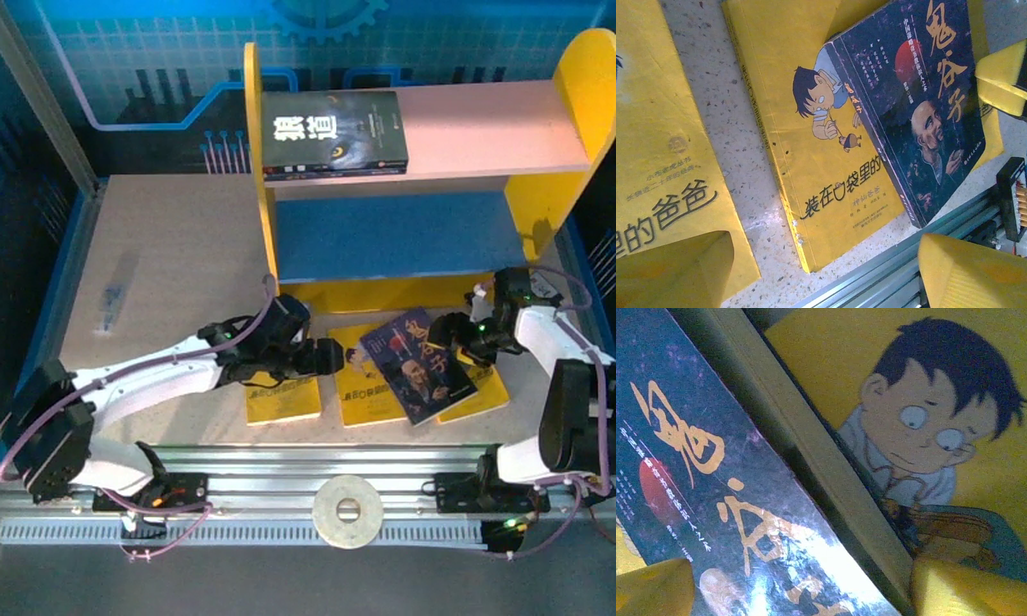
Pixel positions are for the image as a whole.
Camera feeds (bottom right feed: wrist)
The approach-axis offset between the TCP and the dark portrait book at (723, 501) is 2.5 cm.
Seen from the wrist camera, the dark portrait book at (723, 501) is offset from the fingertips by 2.7 cm to the left.
